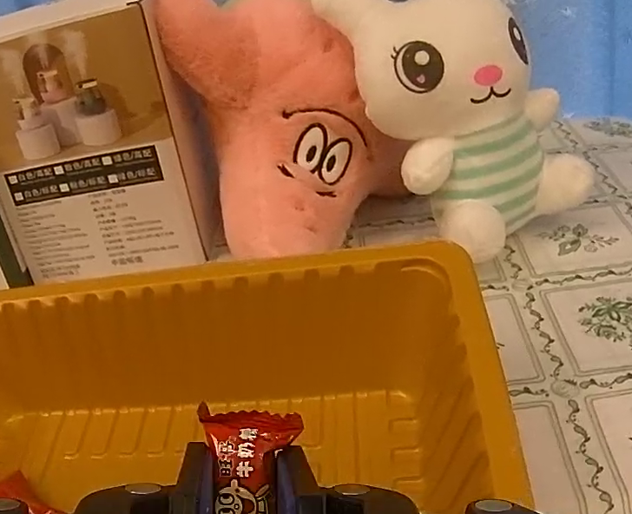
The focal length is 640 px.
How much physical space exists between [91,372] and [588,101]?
0.50 m

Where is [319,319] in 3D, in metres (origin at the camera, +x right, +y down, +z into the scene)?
(0.002, 0.028, 0.290)

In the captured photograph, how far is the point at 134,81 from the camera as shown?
1.219 ft

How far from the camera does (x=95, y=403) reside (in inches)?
12.42

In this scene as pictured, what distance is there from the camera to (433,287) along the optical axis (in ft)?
0.90

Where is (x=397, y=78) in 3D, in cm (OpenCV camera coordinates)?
(4.7, -10.0, 35.4)

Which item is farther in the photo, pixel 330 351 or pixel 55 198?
pixel 55 198

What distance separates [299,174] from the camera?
1.280ft

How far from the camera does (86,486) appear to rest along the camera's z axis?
276 millimetres

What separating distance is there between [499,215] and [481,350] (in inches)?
6.21

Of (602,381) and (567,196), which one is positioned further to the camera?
(567,196)

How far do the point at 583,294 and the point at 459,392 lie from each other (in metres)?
0.16

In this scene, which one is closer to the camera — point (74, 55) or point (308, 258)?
point (308, 258)

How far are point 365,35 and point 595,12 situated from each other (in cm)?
28.8

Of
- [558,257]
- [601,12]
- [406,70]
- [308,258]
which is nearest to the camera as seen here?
[308,258]

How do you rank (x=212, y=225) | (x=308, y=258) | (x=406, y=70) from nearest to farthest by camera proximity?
(x=308, y=258), (x=406, y=70), (x=212, y=225)

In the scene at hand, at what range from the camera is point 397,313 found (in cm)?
28.6

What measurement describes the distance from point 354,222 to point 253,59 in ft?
0.42

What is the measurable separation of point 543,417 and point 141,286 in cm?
19.5

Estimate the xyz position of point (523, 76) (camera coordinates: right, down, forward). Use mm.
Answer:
(127, -109, 369)

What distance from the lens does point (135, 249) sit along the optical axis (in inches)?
16.99

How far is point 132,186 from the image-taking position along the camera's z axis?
0.41 metres

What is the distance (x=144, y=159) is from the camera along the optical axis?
0.40 meters
